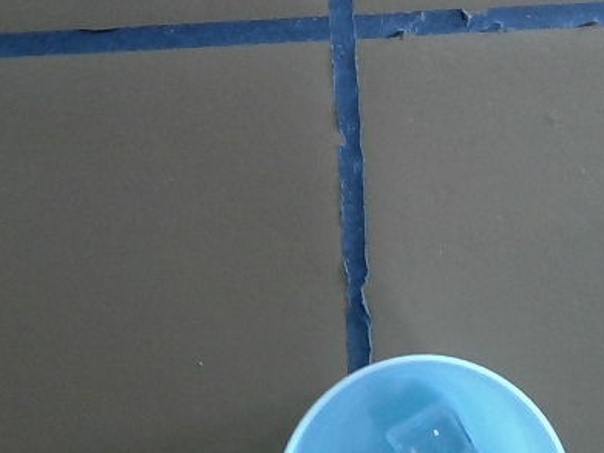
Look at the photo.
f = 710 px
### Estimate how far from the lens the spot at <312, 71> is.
about 11.1 inches

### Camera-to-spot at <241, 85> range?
about 11.1 inches

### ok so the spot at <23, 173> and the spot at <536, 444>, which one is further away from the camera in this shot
the spot at <23, 173>

